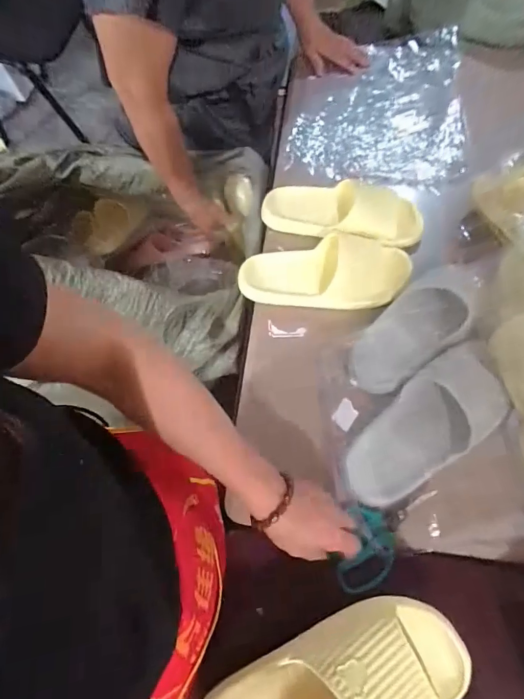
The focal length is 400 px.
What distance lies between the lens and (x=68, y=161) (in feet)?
2.60

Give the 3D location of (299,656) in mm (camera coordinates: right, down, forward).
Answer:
(34, 274, 358)

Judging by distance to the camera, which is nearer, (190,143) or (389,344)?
(389,344)

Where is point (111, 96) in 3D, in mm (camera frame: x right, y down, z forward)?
(-725, -1218, 1933)

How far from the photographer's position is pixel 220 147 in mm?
765

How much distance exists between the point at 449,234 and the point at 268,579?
558 millimetres

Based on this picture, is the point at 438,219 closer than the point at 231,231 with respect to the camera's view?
Yes

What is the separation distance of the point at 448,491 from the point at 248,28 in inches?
29.53

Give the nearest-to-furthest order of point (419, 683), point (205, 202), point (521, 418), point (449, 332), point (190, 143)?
point (419, 683) → point (521, 418) → point (449, 332) → point (190, 143) → point (205, 202)

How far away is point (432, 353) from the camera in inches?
20.34

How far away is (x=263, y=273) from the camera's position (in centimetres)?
59.4

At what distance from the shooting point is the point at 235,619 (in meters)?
0.44

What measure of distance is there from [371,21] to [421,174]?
3.062ft

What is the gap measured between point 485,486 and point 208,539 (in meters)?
0.33

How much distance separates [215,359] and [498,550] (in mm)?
487

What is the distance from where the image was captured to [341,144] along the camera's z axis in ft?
2.36

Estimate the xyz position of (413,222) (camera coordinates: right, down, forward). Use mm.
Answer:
(230, -192, 607)

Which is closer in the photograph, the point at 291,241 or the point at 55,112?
the point at 291,241

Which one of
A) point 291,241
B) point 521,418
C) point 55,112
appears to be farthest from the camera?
point 55,112

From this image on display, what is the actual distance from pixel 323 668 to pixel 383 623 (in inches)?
2.54

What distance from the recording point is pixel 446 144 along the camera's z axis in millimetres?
688

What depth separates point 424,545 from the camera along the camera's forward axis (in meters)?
0.47

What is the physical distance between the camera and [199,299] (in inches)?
26.07
